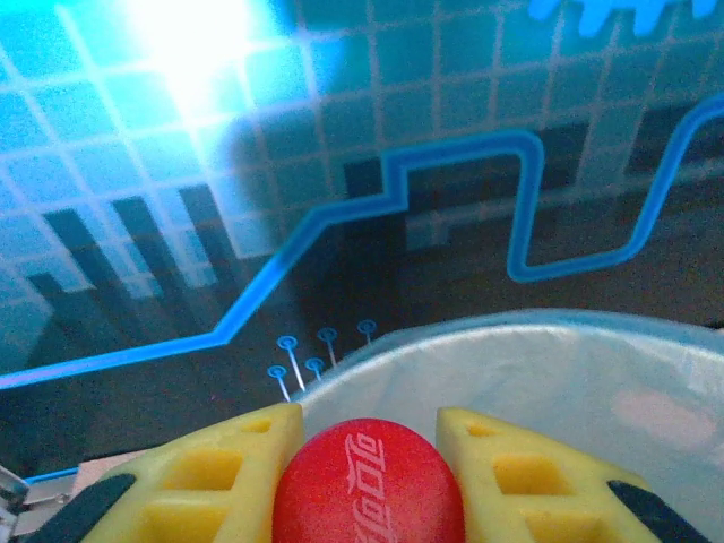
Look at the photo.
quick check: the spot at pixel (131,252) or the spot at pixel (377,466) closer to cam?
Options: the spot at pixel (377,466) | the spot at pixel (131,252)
the spot at pixel (377,466)
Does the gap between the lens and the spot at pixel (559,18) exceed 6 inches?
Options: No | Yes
Yes
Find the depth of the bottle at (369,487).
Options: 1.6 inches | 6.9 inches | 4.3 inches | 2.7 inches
2.7 inches
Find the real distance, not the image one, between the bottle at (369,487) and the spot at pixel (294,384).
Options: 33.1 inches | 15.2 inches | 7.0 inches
15.2 inches
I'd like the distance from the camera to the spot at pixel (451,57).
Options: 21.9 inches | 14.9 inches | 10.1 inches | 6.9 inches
10.1 inches
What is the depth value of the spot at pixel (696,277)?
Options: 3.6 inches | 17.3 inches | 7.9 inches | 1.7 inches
17.3 inches
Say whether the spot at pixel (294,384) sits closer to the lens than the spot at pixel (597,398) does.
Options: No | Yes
No
